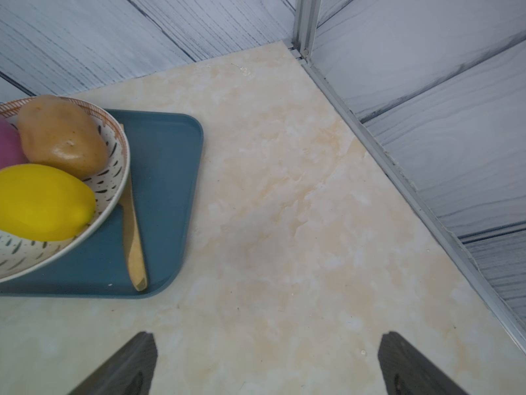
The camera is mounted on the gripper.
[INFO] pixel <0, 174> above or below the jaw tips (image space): Above
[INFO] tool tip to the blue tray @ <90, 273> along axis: 0.102 m
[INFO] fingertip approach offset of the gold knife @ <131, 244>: 0.121 m
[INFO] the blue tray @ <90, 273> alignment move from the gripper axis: Left 0.182 m, down 0.064 m
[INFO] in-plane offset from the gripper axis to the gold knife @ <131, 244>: Left 0.147 m, down 0.046 m
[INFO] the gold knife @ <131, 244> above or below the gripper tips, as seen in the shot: Above
